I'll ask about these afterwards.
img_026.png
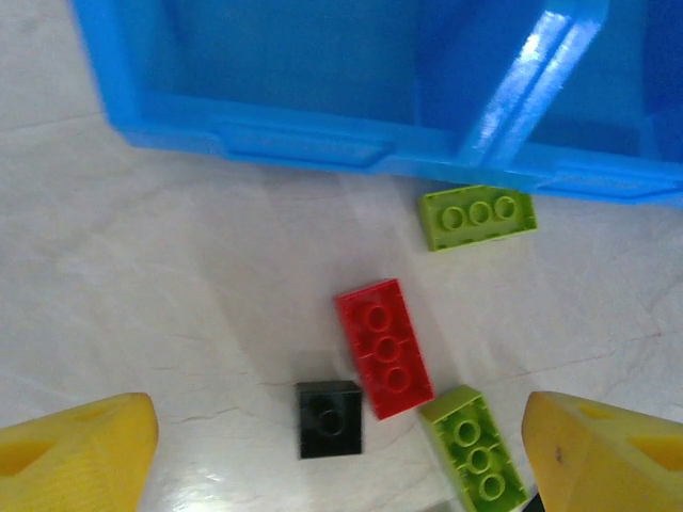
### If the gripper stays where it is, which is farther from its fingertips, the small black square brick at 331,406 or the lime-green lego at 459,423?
The lime-green lego.

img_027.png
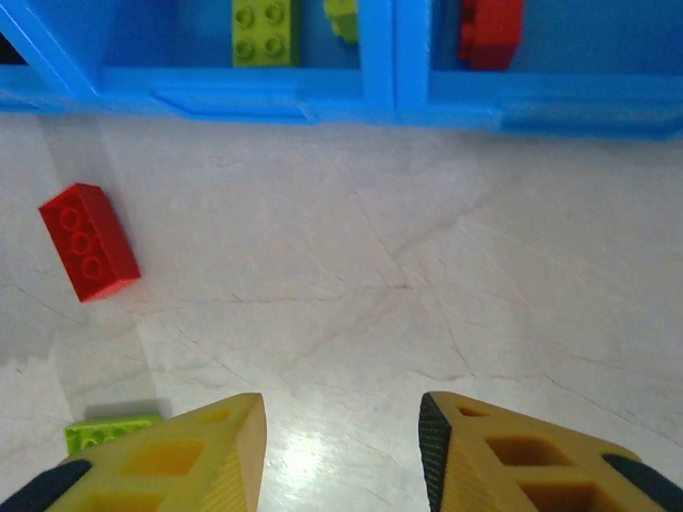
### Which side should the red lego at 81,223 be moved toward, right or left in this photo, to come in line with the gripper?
Right.

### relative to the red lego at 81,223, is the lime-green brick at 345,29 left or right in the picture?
Right.

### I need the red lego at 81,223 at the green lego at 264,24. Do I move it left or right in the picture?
Right.

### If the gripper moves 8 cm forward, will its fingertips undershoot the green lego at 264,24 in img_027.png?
Yes.

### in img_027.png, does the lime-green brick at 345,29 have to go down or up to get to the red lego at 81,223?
Down.

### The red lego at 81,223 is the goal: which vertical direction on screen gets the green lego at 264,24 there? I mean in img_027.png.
Down.

